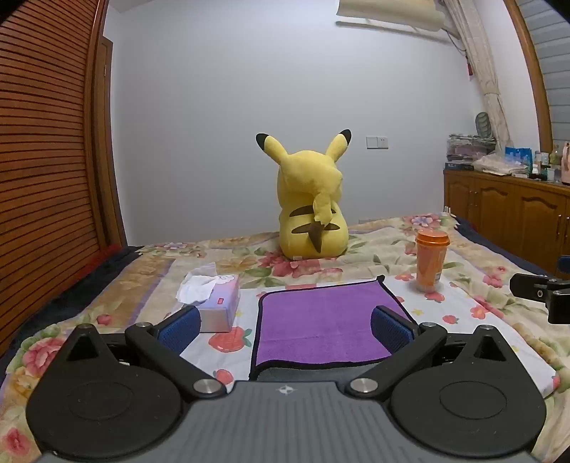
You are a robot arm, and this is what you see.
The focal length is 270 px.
Could you check if pixel column 425, row 142 is closer to the camera than 3.5m? -> yes
Could you check if pixel column 143, row 76 is closer to the camera than 3m? -> yes
Could you check if pixel column 384, row 170 is closer to the camera than 4.2m? -> yes
